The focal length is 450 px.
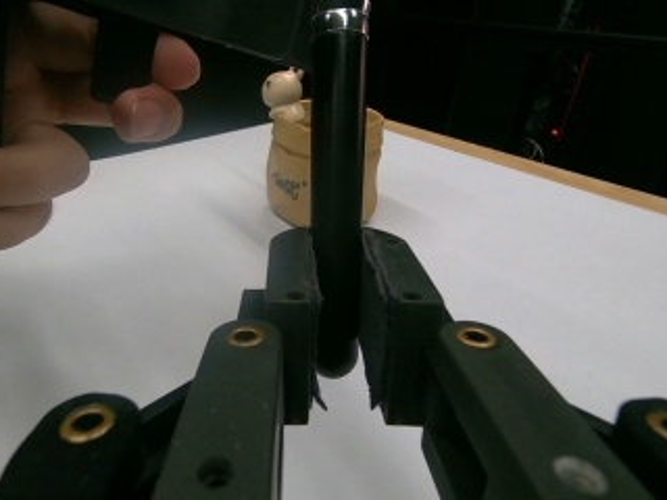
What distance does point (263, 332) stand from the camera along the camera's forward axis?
71mm

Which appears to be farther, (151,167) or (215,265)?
(151,167)

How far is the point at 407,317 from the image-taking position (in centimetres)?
7.5

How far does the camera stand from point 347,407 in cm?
19.2

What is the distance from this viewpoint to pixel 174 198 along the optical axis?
1.173ft

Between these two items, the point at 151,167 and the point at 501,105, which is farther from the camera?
the point at 501,105

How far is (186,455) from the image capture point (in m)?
0.047

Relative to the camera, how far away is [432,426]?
0.248ft

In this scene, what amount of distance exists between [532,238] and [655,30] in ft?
4.946

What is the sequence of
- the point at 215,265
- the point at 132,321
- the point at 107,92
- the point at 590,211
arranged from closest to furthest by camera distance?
the point at 107,92 → the point at 132,321 → the point at 215,265 → the point at 590,211

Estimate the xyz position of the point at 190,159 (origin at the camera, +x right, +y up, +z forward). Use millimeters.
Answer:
(-141, 89, 434)

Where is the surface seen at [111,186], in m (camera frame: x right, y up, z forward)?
(-0.190, 0.054, 0.371)

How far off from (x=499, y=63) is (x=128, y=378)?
146.2cm

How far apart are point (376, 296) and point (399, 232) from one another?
25.1cm

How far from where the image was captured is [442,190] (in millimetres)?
399

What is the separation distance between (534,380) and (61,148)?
14.9 cm

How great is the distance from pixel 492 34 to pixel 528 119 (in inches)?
28.99

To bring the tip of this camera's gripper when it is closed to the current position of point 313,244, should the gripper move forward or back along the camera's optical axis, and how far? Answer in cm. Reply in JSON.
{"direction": "back", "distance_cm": 2.0}

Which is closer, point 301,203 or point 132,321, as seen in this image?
point 132,321

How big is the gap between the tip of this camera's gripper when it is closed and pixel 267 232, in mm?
214

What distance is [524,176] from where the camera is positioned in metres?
0.436

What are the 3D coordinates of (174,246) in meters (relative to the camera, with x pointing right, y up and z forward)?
(-0.107, 0.002, 0.294)

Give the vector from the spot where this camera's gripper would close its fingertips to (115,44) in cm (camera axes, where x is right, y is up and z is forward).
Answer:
(-6.5, 7.1, 1.9)

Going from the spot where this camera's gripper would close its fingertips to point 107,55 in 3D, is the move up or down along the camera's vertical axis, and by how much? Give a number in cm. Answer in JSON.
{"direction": "up", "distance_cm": 6.8}

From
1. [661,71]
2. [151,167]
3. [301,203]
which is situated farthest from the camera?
[661,71]

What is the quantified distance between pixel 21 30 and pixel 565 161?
1.961m

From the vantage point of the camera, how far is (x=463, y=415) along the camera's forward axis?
62 millimetres
